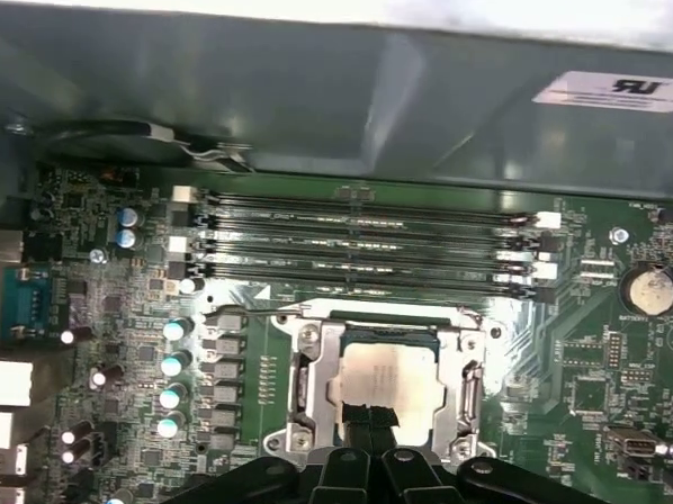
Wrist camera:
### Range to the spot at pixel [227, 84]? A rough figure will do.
Approximately 0.11m.

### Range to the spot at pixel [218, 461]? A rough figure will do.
Approximately 0.20m.

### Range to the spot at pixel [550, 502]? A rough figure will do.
Approximately 0.09m.

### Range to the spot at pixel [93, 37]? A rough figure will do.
Approximately 0.09m.

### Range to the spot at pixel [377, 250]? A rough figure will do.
Approximately 0.20m.

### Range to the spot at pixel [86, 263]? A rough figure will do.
Approximately 0.20m.

